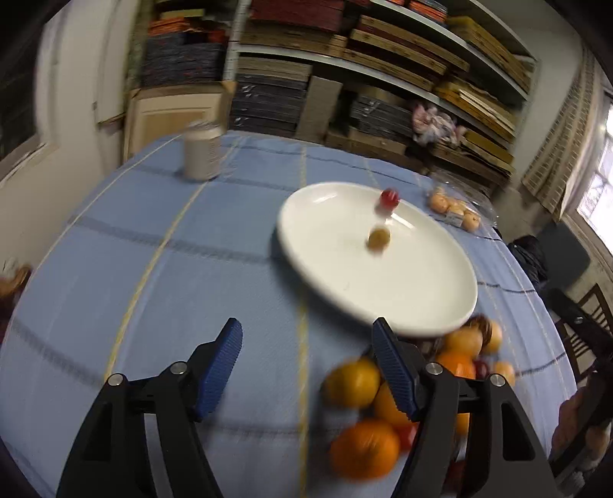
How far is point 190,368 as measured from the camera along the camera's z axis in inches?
2.82

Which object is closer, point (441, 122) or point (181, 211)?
point (181, 211)

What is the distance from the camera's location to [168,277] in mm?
200

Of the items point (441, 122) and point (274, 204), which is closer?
point (274, 204)

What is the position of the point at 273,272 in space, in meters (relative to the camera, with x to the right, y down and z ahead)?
(-0.035, 0.012, 0.237)

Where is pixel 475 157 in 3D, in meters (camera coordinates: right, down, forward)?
(1.059, -0.653, 1.107)

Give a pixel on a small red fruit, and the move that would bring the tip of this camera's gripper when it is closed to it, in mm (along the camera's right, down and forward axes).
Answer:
[389,198], offset (125, -130, 206)

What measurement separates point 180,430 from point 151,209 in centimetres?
29.7

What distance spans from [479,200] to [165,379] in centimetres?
58.5

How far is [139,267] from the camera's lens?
19.7 cm

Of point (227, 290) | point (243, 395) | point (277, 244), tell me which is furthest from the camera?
point (277, 244)

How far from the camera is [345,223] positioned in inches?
12.54

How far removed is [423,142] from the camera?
3.540 feet

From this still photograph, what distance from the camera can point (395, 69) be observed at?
87.8 centimetres

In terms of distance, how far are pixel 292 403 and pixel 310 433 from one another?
27 millimetres

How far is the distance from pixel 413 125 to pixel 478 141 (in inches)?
18.52

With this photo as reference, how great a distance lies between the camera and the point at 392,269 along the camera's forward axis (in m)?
0.272

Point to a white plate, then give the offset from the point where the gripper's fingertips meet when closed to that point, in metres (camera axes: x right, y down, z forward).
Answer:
(414, 303), offset (0.117, 0.012, 0.108)

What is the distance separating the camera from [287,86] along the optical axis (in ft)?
3.267

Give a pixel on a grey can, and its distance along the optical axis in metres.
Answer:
(202,151), 0.296 metres

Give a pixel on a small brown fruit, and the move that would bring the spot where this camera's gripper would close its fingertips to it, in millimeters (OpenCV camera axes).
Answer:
[378, 238], offset (87, -61, 147)

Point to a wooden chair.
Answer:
(601,297)
